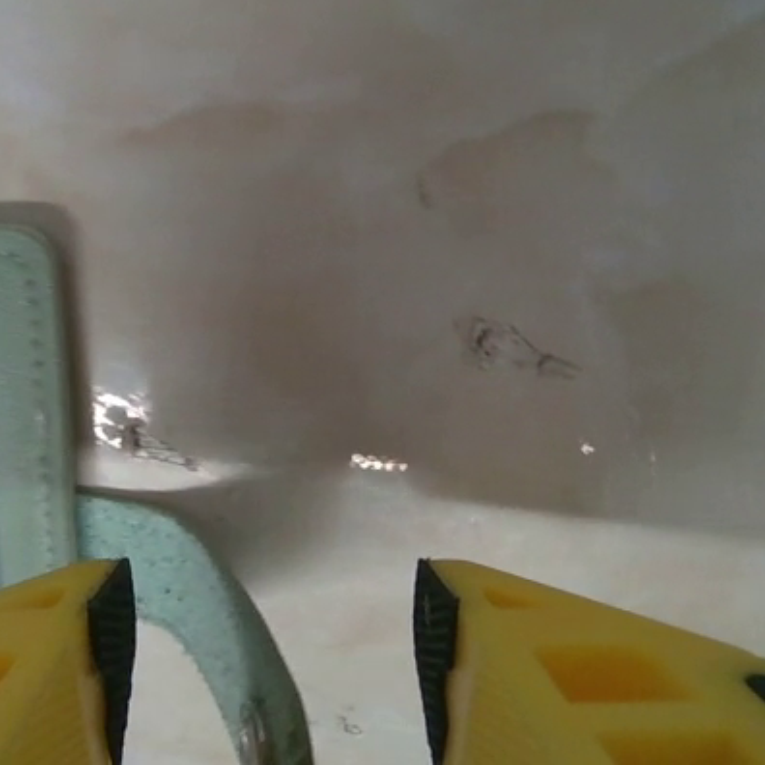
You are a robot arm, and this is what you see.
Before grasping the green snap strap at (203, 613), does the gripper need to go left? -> Yep
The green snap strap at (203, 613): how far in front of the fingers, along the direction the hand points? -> About 0.013 m
